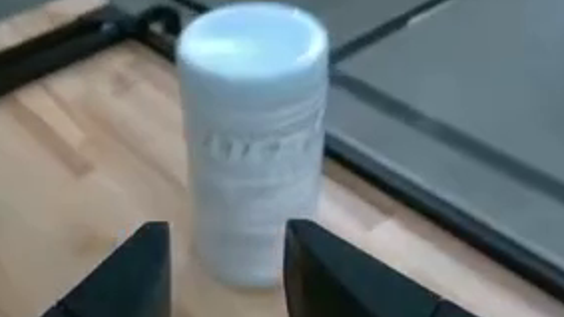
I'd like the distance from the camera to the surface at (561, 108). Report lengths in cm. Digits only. 224.4
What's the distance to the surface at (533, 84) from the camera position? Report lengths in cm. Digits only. 234.1
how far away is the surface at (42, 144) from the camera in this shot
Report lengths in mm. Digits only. 697
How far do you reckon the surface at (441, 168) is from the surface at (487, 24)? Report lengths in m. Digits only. 0.897
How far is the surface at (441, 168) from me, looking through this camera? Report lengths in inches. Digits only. 79.1
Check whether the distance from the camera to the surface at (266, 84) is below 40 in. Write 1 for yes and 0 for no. 1
